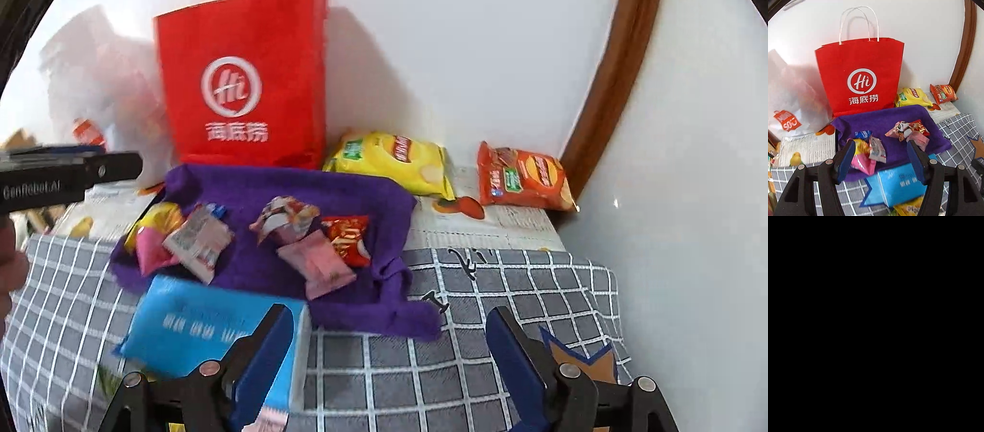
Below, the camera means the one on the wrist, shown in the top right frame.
In this picture, how far from the camera is the orange chip bag seen at <943, 93>? Use millimeters. No need to be exact. 460 millimetres
The red paper bag seen at <859, 76> is how far from point <886, 163>? Use millimeters. No need to be exact. 253 millimetres
Guess how far the yellow chip bag seen at <913, 97> is from the lens. Use millimeters. No need to be exact. 420 millimetres
Work out how far the yellow chip bag seen at <913, 97> is from the blue tissue pack seen at <896, 182>. Use millimeters. No need to be exact. 344 millimetres
Distance of the purple cloth seen at <883, 123> relative to the orange chip bag seen at <943, 93>? Use millimeters. No need to be exact. 376 millimetres
Can you see whether the purple cloth seen at <883, 123> or the blue tissue pack seen at <896, 182> is farther from the camera? the purple cloth
Need the closer of point <880, 102> and the red paper bag seen at <859, 76> to the camera. the red paper bag seen at <859, 76>
